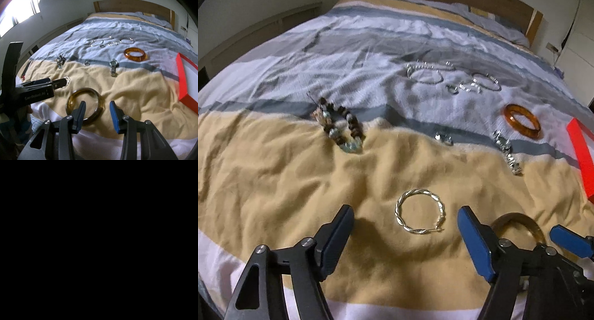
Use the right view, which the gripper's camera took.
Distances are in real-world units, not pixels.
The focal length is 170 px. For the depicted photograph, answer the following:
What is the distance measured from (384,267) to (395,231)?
2.9 centimetres

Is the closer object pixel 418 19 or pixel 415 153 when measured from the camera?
pixel 415 153

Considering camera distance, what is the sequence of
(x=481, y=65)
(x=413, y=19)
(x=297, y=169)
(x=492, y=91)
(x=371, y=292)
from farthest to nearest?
1. (x=413, y=19)
2. (x=481, y=65)
3. (x=492, y=91)
4. (x=297, y=169)
5. (x=371, y=292)

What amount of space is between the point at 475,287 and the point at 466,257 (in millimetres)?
28

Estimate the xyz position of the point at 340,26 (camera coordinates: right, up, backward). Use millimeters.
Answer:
(-206, 484, -466)

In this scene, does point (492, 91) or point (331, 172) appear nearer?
point (331, 172)

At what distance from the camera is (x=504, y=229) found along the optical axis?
120mm

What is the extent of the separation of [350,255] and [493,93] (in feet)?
1.067

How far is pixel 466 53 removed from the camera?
38.9cm

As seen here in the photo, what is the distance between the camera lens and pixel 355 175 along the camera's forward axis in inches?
5.82

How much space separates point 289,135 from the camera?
16.5 cm

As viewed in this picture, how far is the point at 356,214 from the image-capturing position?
5.00 inches

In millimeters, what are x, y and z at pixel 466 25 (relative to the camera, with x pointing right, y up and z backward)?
(462, 919, -838)

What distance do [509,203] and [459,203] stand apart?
0.058 metres

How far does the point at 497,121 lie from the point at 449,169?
0.451ft

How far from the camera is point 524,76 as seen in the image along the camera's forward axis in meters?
0.400

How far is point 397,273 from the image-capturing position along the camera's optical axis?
4.33 inches

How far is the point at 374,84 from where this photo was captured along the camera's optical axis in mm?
220

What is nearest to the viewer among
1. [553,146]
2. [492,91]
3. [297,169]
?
[297,169]

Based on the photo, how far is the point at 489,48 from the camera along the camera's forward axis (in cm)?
52.3

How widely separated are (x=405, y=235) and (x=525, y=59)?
101.5 cm

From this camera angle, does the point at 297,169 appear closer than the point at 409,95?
Yes

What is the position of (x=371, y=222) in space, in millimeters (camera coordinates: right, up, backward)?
(-19, -48, -124)
